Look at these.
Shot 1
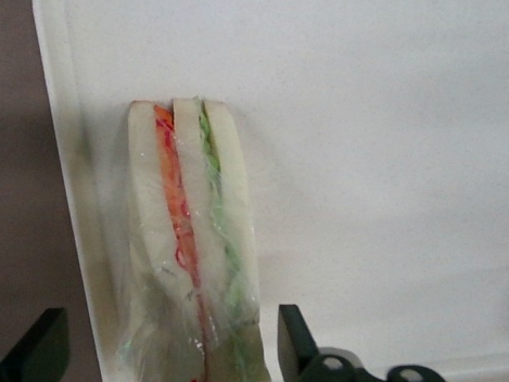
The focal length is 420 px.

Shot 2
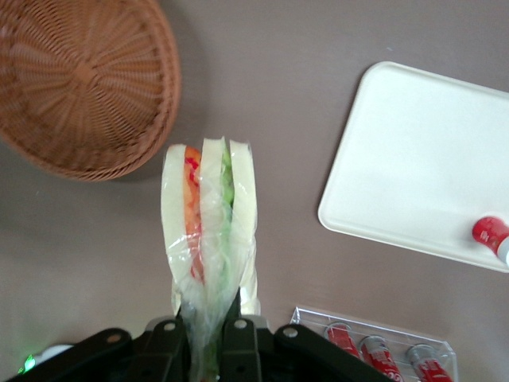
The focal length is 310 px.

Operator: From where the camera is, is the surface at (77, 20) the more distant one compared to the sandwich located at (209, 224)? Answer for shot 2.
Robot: Yes.
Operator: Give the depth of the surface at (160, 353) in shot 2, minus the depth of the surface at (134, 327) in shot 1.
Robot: -63mm.
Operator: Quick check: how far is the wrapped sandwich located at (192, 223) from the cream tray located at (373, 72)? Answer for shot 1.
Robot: 123mm.
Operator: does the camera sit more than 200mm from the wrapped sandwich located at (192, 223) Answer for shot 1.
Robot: No.
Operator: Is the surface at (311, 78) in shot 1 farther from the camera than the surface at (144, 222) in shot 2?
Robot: No.
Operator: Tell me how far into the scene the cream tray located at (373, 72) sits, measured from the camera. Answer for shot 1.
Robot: 213mm.
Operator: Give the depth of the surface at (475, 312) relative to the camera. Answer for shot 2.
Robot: 568mm.
